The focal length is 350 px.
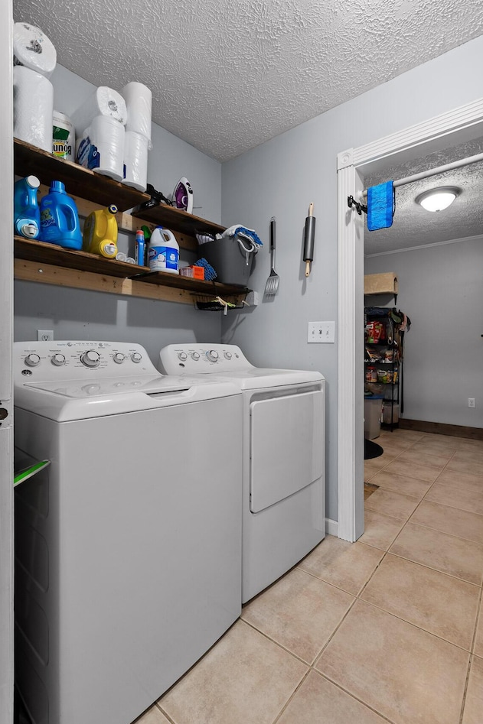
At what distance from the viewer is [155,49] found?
1610mm

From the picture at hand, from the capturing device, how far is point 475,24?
1.48 metres

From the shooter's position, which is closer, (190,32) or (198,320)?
(190,32)

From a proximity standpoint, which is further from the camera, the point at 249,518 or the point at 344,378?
the point at 344,378

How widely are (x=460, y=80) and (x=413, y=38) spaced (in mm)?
278

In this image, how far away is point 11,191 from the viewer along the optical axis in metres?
0.72

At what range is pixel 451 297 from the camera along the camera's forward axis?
14.5 ft

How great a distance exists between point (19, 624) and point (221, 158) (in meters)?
2.69

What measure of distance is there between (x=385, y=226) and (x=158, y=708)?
7.00 feet

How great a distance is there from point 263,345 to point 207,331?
430 millimetres

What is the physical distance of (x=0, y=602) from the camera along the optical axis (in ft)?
2.36

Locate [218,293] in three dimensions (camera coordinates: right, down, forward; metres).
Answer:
(-0.15, -0.45, 2.32)

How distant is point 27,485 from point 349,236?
5.95ft

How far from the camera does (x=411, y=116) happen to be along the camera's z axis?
1726 mm

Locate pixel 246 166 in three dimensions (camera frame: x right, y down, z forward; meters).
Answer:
(0.04, -1.34, 2.41)

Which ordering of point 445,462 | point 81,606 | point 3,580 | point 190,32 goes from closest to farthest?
point 3,580 < point 81,606 < point 190,32 < point 445,462

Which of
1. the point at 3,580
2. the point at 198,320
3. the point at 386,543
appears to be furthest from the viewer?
the point at 198,320

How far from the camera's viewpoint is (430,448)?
3.80 m

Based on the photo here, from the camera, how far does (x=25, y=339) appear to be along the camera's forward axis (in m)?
1.58

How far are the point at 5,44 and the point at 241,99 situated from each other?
5.05ft

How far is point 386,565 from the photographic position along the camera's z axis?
5.70 feet

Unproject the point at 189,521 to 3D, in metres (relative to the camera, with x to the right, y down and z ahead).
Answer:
(-0.17, 0.51, 1.14)
